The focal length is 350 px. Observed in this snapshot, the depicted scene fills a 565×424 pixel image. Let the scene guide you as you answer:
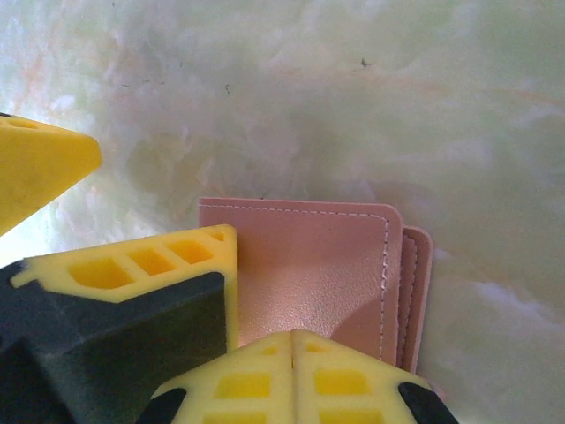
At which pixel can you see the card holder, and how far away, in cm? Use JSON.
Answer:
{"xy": [309, 265], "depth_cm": 10.2}

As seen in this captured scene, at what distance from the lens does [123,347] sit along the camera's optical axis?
2.27 inches

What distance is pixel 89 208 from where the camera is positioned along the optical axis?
0.630 feet

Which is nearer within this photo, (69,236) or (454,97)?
(454,97)

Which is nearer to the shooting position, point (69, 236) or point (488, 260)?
point (488, 260)

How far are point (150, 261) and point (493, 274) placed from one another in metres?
0.082

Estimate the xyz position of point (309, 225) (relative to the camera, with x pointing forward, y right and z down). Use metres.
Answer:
(0.102, 0.007, 0.004)

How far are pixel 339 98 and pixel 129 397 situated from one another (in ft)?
0.298

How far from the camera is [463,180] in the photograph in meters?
0.085

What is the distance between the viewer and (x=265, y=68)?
0.117m

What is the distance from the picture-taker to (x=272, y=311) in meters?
0.110

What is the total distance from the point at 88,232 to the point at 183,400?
0.166 meters

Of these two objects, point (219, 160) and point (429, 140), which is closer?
point (429, 140)

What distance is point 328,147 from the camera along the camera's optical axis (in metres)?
0.105

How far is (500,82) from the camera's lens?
0.079 meters

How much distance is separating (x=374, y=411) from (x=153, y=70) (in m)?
0.153

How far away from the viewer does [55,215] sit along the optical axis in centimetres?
21.8

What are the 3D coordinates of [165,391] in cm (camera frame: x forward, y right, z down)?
(6.3, -2.2, 3.3)
